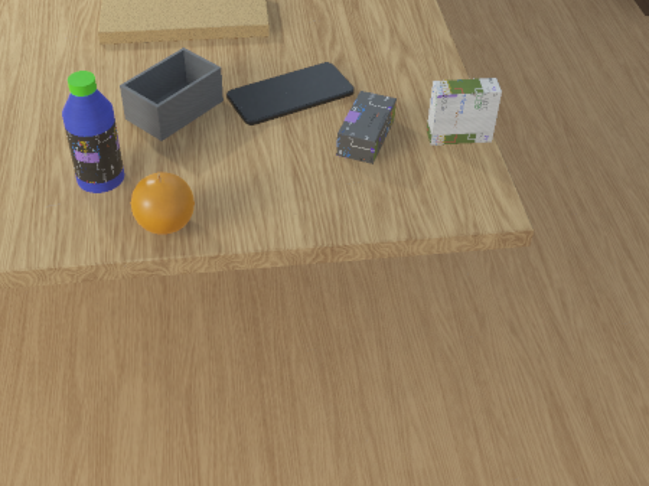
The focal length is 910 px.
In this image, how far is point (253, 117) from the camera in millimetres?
1160

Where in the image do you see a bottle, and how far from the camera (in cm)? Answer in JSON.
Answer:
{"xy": [93, 136], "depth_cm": 100.6}

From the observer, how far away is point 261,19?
1.30 meters

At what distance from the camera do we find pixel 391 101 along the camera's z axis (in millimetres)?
1143

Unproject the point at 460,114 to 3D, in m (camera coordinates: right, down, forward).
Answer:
(0.164, -0.155, 1.111)

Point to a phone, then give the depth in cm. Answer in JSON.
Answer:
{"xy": [289, 93], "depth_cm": 119.8}

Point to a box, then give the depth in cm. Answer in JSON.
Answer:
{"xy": [183, 15], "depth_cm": 130.4}

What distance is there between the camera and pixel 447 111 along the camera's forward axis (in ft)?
3.63

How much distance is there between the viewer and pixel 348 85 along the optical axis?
1.21m

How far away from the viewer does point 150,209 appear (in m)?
0.98

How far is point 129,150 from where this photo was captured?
112.1cm

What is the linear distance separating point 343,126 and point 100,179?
29.8cm

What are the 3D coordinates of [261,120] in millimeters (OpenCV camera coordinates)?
(-80, -157, 1161)

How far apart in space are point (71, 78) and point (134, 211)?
16.1 cm

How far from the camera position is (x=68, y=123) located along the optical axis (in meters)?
1.00
